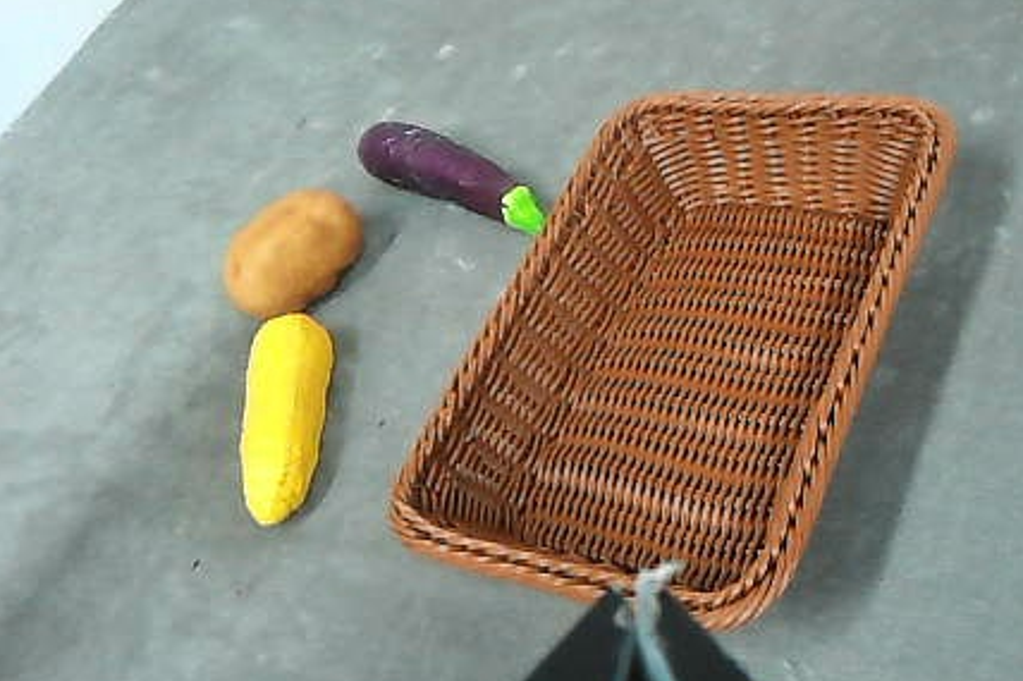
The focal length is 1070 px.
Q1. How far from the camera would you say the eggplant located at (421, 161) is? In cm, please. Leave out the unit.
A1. 66.5

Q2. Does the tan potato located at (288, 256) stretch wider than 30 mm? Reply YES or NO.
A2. YES

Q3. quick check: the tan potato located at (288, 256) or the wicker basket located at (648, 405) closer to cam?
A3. wicker basket

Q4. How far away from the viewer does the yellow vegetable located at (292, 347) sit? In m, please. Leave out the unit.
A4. 0.600

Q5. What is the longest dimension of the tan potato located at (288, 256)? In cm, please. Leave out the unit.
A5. 8.9

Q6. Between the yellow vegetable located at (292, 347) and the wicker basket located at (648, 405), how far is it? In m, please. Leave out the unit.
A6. 0.211

